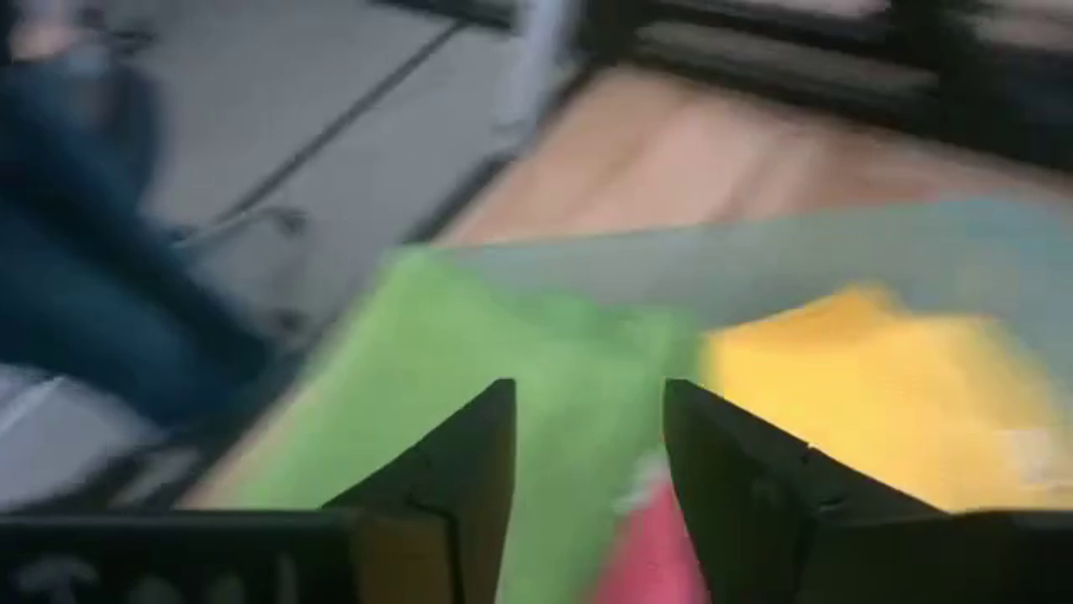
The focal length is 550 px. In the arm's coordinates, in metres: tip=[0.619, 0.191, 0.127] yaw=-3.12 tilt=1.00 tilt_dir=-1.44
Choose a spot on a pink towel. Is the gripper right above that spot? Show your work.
Pink towel: at (646, 554)
Spot straight below the gripper: (618, 538)
Offset right in the image ≈ 0.010 m
Offset up in the image ≈ -0.005 m
Image right, in the arm's axes = (cos(yaw), sin(yaw)) = (cos(-3.12), sin(-3.12)) = (-1.000, -0.022)
Image up, in the arm's axes = (-sin(yaw), cos(yaw)) = (0.022, -1.000)
Move = offset right × image right + offset up × image up = 0.010 × (-1.000, -0.022) + (-0.005) × (0.022, -1.000) = (-0.010, 0.005) m
New position = tip + move = (0.619, 0.191) + (-0.010, 0.005) = (0.609, 0.196) m
Distance to move = √((-0.010)² + 0.005²) = 0.011 m
Lined up (within 0.02 m)? 0.011 < 0.02, so yes
